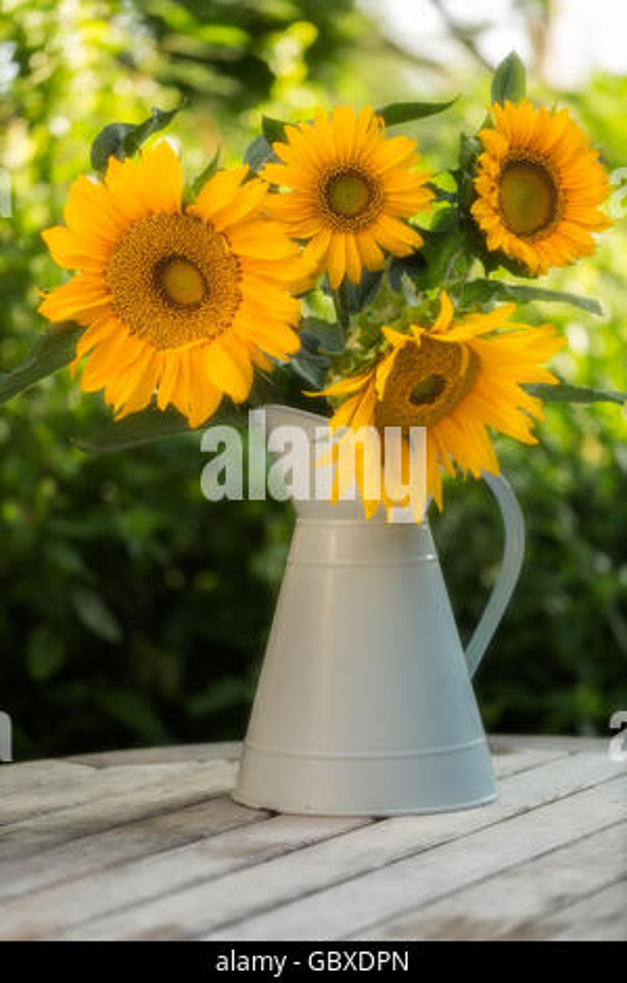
Prompt: please estimate depth for the jug handle at (x=504, y=572)
Measure in meters. Round it. Reply in plain English.
Response: As far as I can tell, the jug handle at (x=504, y=572) is 1.5 metres from the camera.

Prompt: The blurred green leaf at (x=149, y=429) is how far from the camera in meters? Round it. Reply in plain English.
Response: Looking through the camera, the blurred green leaf at (x=149, y=429) is about 1.4 metres away.

Prompt: Give me the direct distance from the jug handle at (x=504, y=572) to the sunflower at (x=174, y=285). Measure in meters. Round it. Reply in plain English.
Response: A string stretched from the jug handle at (x=504, y=572) to the sunflower at (x=174, y=285) would measure 0.3 metres.

Prompt: From the camera, how far is the point at (x=370, y=199) in meters? Round it. Reply in plain English.
Response: The picture puts the point at (x=370, y=199) at a depth of 1.4 metres.

Prompt: how far apart the enamel pitcher at (x=368, y=666) and the blurred green leaf at (x=149, y=429)
Measure in meters. Round it. Reply in plain English.
Response: The blurred green leaf at (x=149, y=429) lies at a distance from the enamel pitcher at (x=368, y=666) of about 0.2 metres.

Prompt: How much is the distance from the point at (x=212, y=339) to the point at (x=513, y=224) in meters? Round it. Reply in plain English.
Response: The distance of the point at (x=212, y=339) from the point at (x=513, y=224) is about 0.2 metres.

